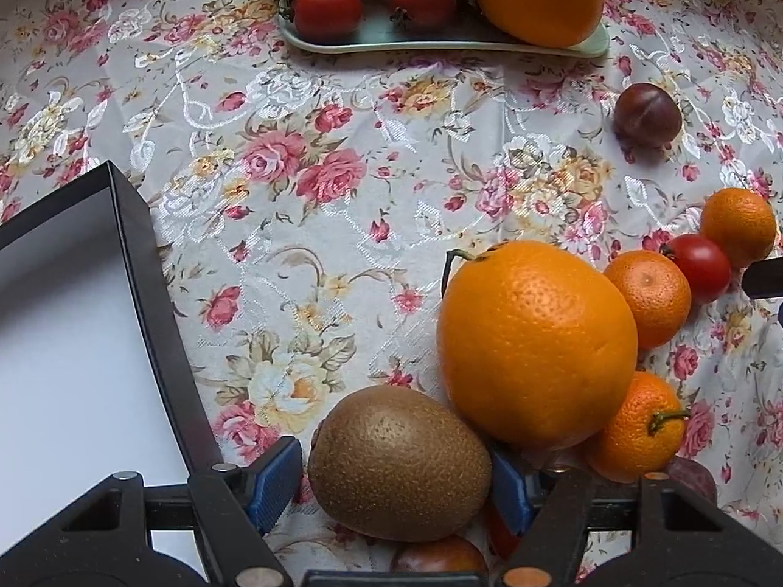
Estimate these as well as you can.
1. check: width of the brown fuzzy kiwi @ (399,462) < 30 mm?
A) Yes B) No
B)
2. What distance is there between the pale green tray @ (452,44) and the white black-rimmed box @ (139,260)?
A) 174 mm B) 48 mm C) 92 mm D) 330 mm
A)
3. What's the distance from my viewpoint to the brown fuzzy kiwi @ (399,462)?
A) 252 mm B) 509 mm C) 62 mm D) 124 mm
D)
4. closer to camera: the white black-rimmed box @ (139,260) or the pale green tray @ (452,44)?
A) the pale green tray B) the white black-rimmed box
B)
